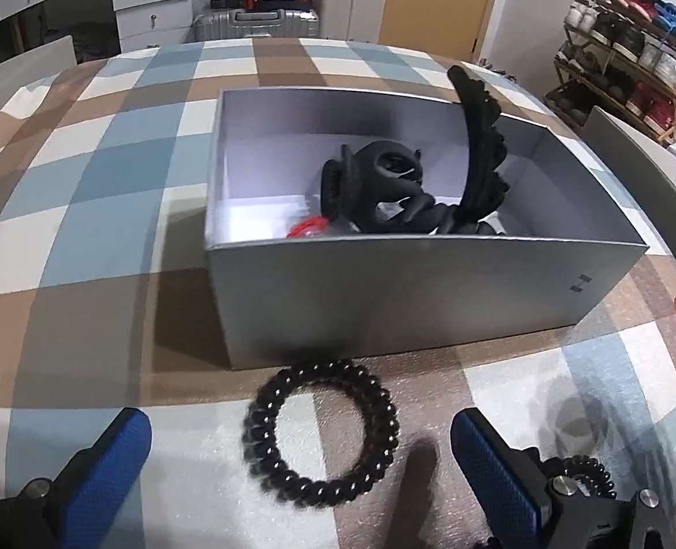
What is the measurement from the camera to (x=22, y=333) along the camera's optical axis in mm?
112

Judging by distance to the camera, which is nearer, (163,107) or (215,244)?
(215,244)

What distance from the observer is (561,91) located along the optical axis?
4.257ft

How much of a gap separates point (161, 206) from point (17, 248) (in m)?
0.093

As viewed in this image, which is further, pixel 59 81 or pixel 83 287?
pixel 59 81

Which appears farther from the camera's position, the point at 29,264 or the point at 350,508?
the point at 29,264

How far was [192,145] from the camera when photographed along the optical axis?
0.212 m

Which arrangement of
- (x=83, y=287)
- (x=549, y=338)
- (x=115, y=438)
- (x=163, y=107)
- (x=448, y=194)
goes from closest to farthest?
(x=115, y=438) < (x=83, y=287) < (x=549, y=338) < (x=448, y=194) < (x=163, y=107)

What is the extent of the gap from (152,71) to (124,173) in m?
0.215

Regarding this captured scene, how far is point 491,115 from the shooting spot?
0.475ft

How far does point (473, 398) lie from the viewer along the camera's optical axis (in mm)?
130

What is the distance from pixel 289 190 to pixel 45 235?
0.141 m

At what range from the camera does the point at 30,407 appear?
94 mm

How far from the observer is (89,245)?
5.86 inches

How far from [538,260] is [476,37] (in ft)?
8.373

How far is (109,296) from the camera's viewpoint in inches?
5.22

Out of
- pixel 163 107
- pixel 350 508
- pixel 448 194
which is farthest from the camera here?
pixel 163 107

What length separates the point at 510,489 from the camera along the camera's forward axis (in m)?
0.068

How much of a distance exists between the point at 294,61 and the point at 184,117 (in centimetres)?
17.2

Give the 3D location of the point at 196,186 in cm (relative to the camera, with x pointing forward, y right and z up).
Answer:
(18.5, -7.8, 5.1)

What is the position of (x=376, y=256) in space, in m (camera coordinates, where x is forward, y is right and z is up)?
(0.089, 0.010, 0.005)

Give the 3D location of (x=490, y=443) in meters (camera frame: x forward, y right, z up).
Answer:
(0.085, 0.044, -0.045)

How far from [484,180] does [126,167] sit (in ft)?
0.664
